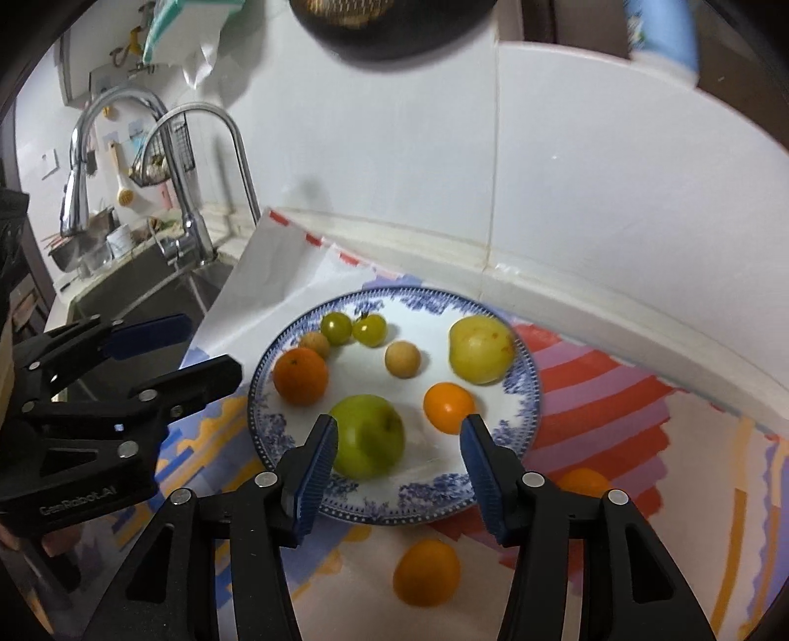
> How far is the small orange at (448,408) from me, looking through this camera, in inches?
I'd say 7.1 inches.
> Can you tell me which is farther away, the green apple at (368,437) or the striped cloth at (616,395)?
The striped cloth lies farther out.
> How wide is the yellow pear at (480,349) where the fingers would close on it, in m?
Best guess: 0.045 metres.
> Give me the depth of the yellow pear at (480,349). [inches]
7.6 inches.
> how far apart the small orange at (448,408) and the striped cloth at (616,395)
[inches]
Approximately 5.8 inches.
